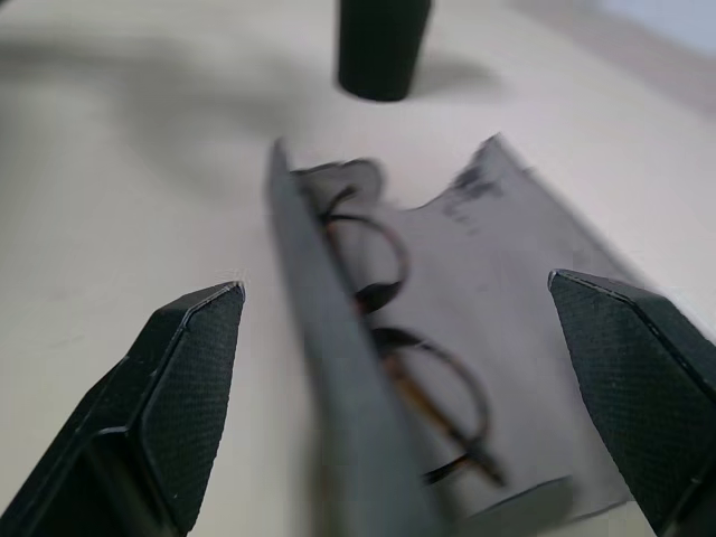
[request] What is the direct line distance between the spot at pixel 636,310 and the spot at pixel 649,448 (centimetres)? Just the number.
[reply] 2.2
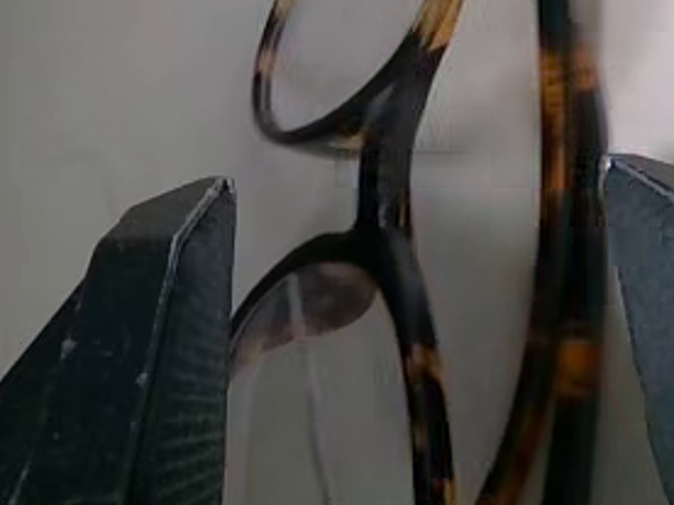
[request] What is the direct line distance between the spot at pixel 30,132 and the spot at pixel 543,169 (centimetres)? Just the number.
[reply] 9.1
